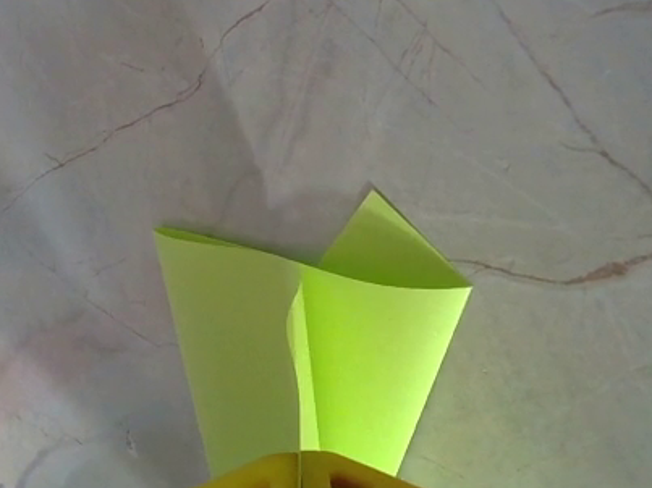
Q: What is the depth value of the spot at pixel column 486, row 267 in inches? Just the number.
A: 3.6
Q: Tell me whether the spot at pixel column 601, row 453 is closer to the camera than the spot at pixel column 293, row 441.
A: yes
Q: how far away is the spot at pixel column 288, row 330 from the camera in this shot
Answer in inches. Just the number.
A: 4.8
Q: I need to know which is nearer the camera, the spot at pixel column 91, row 323 or the spot at pixel column 350, row 36.
A: spot at pixel column 350, row 36
Q: Give me the depth of the spot at pixel column 186, row 20. Answer in inches. Just the number.
A: 4.3
